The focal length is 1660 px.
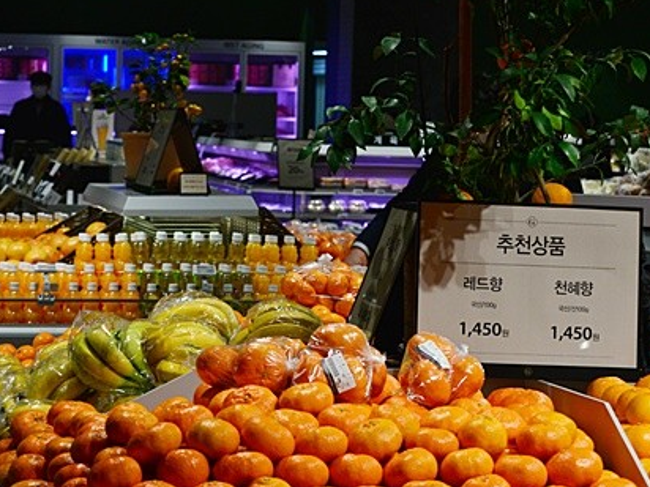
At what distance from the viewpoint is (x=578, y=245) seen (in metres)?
3.45

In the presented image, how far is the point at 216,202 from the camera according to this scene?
7801 millimetres

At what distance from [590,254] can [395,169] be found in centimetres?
982

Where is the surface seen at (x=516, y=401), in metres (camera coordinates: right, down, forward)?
(0.38, 0.31, 3.24)

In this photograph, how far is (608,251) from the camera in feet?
11.3

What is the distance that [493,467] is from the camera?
2.83 m

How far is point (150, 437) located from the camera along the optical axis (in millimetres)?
2780

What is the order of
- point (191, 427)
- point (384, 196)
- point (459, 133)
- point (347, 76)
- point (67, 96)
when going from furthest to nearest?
point (67, 96), point (347, 76), point (384, 196), point (459, 133), point (191, 427)

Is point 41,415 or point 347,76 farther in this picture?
point 347,76

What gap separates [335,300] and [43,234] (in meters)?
2.67

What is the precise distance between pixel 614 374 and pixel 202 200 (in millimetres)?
4428

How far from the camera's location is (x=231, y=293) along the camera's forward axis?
6.33m

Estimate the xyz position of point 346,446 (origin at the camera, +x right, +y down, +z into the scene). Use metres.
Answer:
(0.04, 0.34, 2.80)

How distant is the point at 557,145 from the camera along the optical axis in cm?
333

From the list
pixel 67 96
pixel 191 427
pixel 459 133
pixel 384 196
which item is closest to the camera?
pixel 191 427

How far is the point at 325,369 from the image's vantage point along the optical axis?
3.07 meters

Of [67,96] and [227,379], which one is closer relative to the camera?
[227,379]

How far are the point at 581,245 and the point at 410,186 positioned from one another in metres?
1.82

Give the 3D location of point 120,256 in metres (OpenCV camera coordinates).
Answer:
(-0.83, 0.05, 6.77)

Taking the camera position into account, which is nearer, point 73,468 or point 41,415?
point 73,468

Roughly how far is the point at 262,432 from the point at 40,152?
32.7 ft

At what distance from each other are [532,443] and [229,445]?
54 centimetres

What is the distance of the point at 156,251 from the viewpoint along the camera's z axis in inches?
268
